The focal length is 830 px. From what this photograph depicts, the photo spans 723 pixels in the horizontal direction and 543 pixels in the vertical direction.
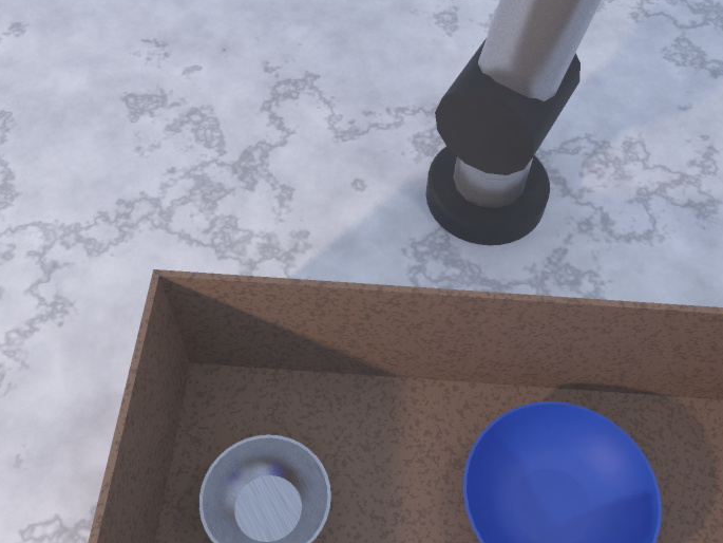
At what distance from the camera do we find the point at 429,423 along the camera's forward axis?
0.816 meters

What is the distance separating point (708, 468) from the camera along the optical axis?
79.5cm

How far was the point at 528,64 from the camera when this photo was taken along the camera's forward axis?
29.03 inches

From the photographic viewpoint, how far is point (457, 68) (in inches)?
42.79

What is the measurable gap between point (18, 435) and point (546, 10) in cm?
62.5

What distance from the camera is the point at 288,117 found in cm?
103.5

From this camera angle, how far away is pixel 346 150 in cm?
100.8

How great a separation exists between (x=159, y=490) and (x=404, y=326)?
0.269 m

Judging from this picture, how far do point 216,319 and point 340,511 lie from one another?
0.697 feet

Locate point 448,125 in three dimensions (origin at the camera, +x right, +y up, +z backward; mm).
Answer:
(86, 145, -823)

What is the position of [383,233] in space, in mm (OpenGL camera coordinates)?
(25, 43, -942)

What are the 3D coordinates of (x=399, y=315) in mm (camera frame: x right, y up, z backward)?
(34, -39, -736)

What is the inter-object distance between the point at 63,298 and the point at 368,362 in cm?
34.0

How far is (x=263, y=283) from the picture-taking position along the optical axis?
70.6 centimetres

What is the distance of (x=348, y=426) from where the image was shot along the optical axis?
81.3 centimetres

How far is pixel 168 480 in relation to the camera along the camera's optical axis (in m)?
0.781

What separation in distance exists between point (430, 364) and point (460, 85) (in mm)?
271
